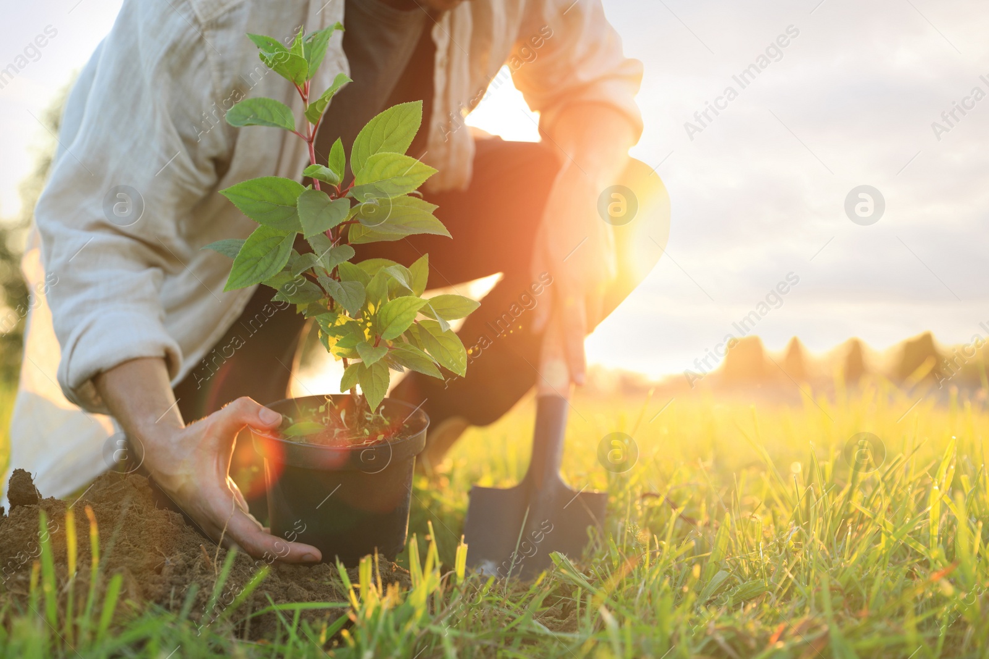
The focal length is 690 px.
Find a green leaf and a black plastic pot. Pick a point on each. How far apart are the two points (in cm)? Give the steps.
Green leaf: pixel (395, 222), depth ≈ 64.6 cm
Black plastic pot: pixel (342, 483), depth ≈ 69.5 cm
Difference across the image ≈ 26.5 cm
Depth difference = 69.5 − 64.6 = 4.9 cm
Straight-line distance = √(difference across the image² + depth difference²) = √(26.5² + 4.9²) = 26.9 cm
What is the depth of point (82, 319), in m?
0.766
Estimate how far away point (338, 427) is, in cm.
72.6
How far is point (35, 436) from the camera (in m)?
0.997
